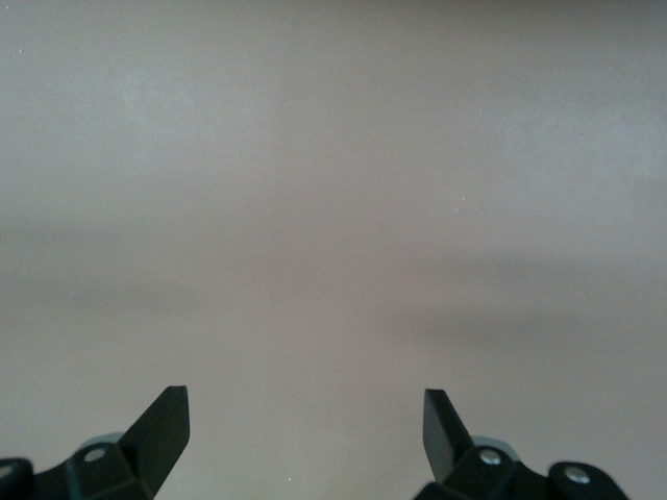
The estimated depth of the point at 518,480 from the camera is 0.100 meters.
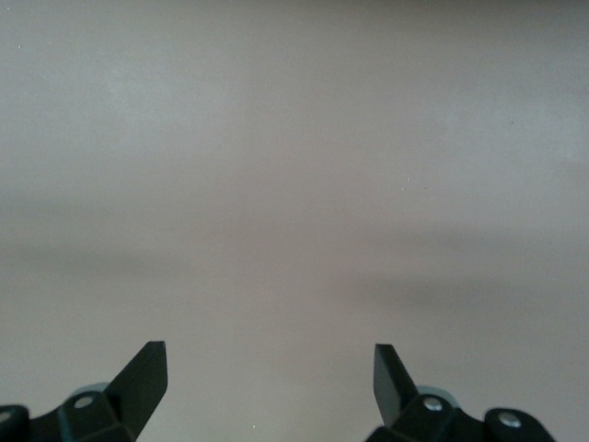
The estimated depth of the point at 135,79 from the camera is 0.509 meters.
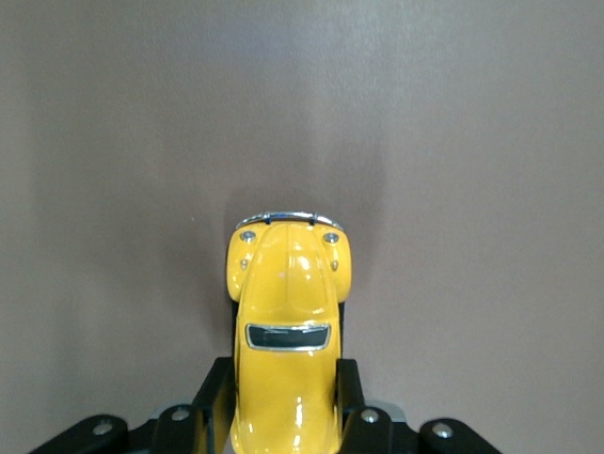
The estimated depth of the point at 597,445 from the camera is 0.194 meters.
